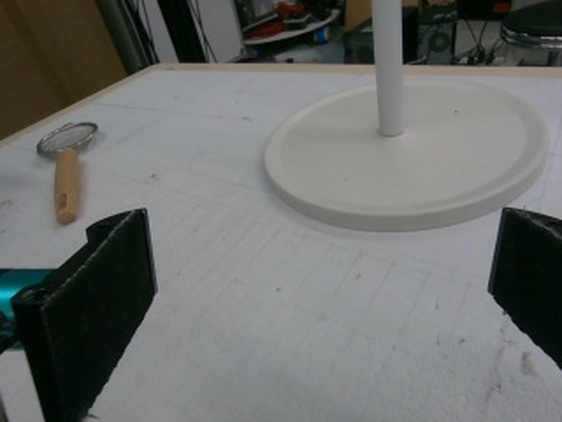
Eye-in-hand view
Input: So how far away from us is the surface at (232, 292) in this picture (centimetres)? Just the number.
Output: 21.7
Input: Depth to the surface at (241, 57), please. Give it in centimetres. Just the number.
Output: 274.3
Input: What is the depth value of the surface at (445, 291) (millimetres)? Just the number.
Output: 188
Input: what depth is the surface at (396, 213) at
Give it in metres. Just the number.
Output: 0.223
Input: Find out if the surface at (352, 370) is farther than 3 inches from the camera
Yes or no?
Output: Yes.
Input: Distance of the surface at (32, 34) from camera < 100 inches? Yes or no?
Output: Yes.
